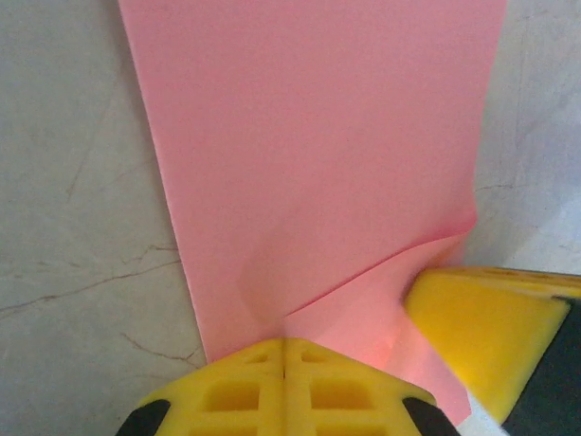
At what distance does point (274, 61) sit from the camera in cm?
6.7

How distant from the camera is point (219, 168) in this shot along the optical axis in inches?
2.64

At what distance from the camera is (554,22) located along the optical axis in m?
0.122

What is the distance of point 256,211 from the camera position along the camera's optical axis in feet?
0.246

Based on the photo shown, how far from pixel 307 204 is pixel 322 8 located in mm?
38

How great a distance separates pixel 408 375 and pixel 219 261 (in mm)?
103

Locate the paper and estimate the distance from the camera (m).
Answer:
(314, 132), 0.077 m

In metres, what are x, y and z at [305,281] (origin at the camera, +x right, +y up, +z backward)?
(0.004, -0.015, -0.090)

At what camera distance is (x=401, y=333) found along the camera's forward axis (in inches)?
4.97

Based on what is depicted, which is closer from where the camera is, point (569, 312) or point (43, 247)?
point (43, 247)

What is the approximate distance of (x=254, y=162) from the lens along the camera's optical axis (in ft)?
0.233

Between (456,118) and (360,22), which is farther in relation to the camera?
(456,118)

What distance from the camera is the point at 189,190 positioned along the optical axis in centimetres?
6.5

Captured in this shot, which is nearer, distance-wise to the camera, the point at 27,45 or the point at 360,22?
the point at 27,45

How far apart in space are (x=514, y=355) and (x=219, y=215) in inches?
3.14

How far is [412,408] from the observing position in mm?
60

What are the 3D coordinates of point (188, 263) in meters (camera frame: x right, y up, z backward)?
(-0.019, -0.009, -0.070)

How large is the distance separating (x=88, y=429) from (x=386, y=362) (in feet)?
0.302
